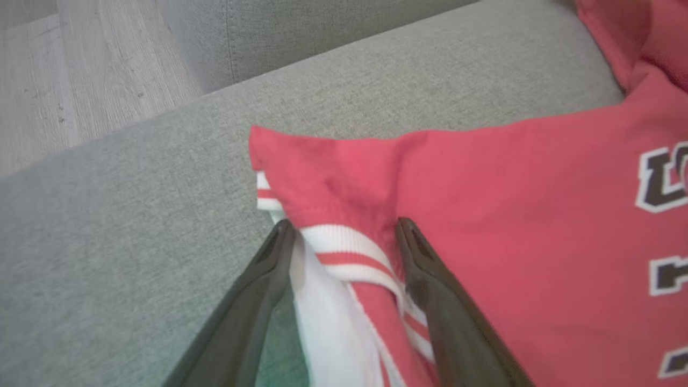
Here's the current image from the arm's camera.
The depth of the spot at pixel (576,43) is 17.0 centimetres.
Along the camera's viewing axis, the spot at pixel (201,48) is 27.0 centimetres out.
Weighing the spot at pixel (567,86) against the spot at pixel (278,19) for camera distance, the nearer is the spot at pixel (567,86).
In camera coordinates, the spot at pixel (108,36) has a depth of 56.3 centimetres.
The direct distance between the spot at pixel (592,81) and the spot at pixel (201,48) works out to 33.8 centimetres.
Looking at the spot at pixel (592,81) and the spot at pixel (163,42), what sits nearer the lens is the spot at pixel (592,81).
